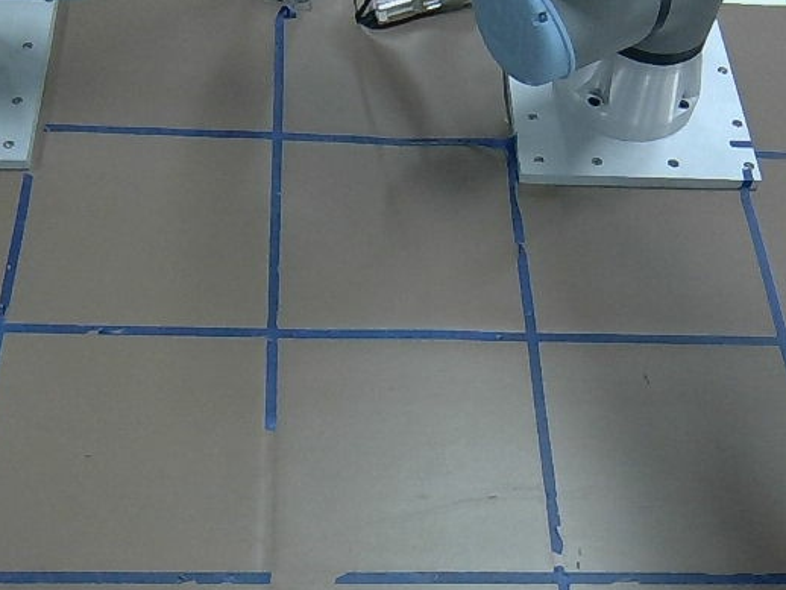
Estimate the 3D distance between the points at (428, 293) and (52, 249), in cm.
35.9
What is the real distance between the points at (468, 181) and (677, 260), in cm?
22.3
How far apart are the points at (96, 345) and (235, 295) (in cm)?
13.7
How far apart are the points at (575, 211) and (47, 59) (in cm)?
58.1
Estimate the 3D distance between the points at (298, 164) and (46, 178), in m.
0.251
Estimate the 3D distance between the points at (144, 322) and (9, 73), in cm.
34.2
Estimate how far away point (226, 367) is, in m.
0.949
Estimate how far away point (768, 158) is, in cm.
110.5
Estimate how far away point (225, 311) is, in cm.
98.3
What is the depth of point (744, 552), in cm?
87.9
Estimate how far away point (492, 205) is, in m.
1.059
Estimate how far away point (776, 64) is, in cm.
117.6
